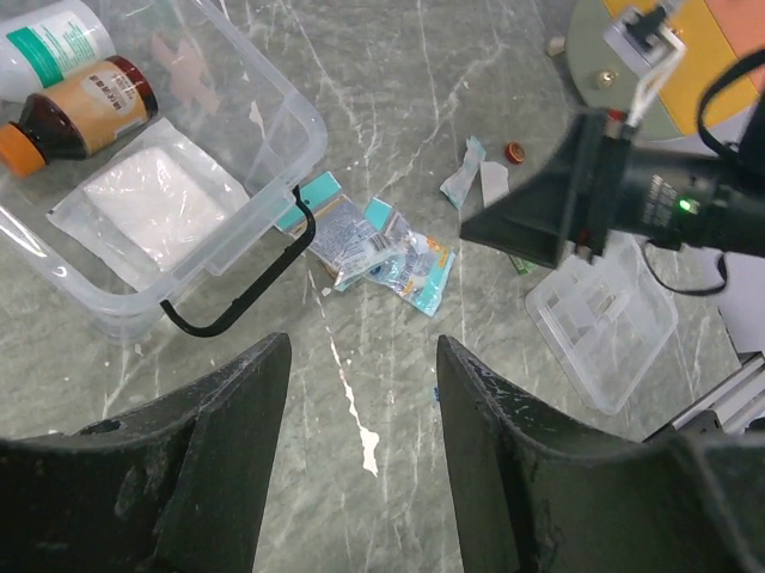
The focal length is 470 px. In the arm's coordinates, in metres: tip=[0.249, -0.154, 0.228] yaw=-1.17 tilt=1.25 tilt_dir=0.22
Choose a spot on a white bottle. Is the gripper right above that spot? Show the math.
White bottle: pixel (60, 38)
Going straight down, the gripper lands at: (238, 404)
Error right in the picture: about -0.145 m
Error up in the picture: about 0.214 m
Picture right, in the arm's axes = (cos(yaw), sin(yaw)) = (cos(-1.17), sin(-1.17)) = (0.390, -0.921)
Picture up, in the arm's axes = (-sin(yaw), cos(yaw)) = (0.921, 0.390)
Move = error right * picture right + error up * picture up = -0.145 * (0.390, -0.921) + 0.214 * (0.921, 0.390) = (0.141, 0.217) m
Goal = tip + move = (0.249, -0.154) + (0.141, 0.217) = (0.390, 0.063) m
Length of the move = sqrt(0.141^2 + 0.217^2) = 0.259 m
Lined up (within 0.02 m)? 0.259 >= 0.02, so no
